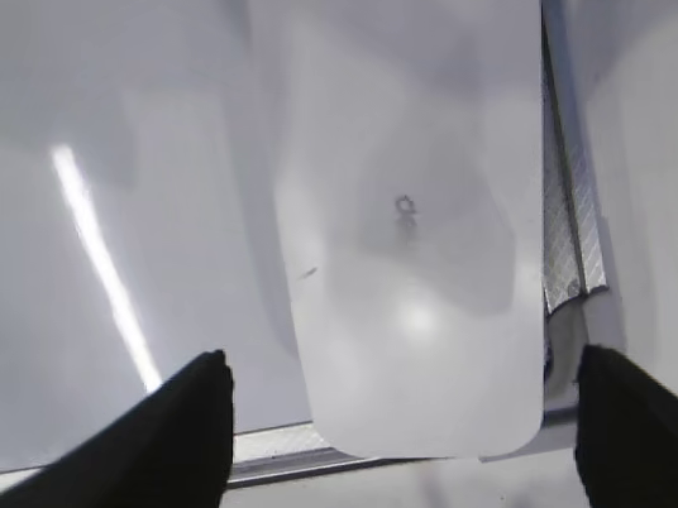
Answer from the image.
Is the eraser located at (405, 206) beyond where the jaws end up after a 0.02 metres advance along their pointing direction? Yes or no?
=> Yes.
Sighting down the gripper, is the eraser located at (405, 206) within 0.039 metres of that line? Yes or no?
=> Yes.
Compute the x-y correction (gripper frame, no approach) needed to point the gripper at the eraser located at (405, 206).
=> 0.001 metres right, then 0.027 metres up.
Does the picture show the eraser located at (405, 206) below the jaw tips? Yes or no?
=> No.
